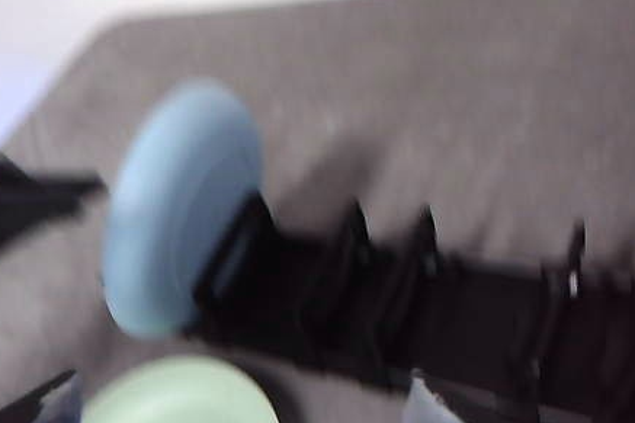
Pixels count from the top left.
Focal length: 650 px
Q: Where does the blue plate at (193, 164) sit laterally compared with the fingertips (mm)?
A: left: 33 mm
